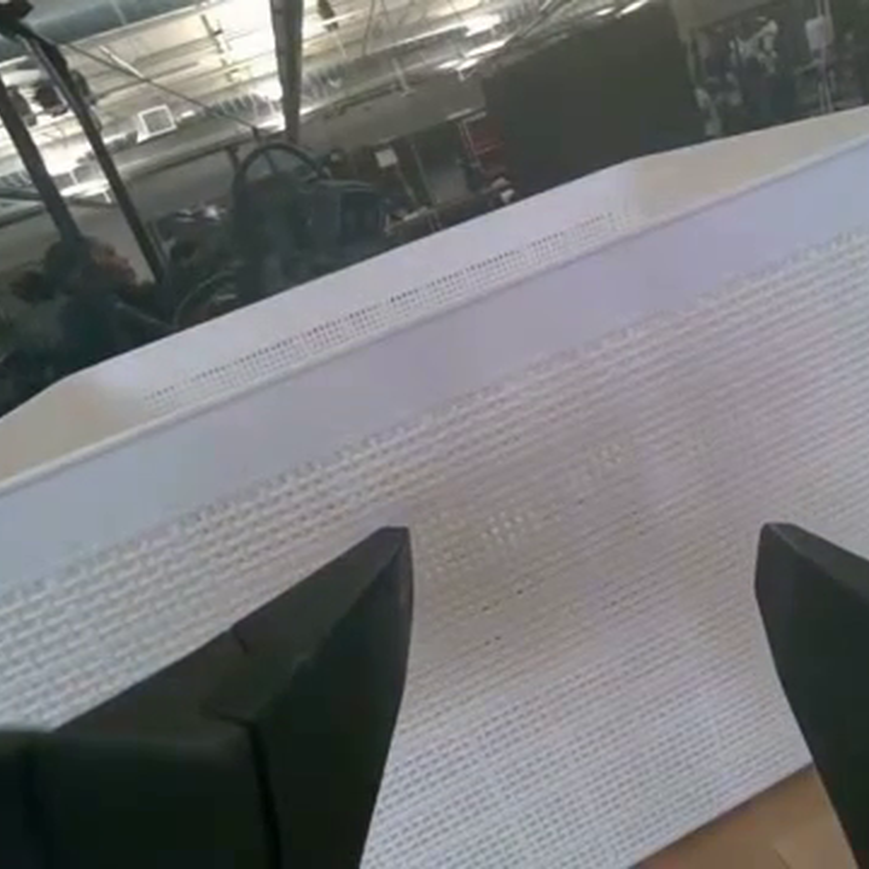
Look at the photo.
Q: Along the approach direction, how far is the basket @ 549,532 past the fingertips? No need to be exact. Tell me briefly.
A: Approx. 102 millimetres.
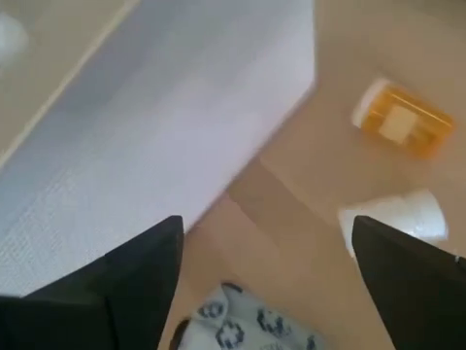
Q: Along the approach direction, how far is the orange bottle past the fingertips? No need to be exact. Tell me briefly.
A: Approx. 168 millimetres.
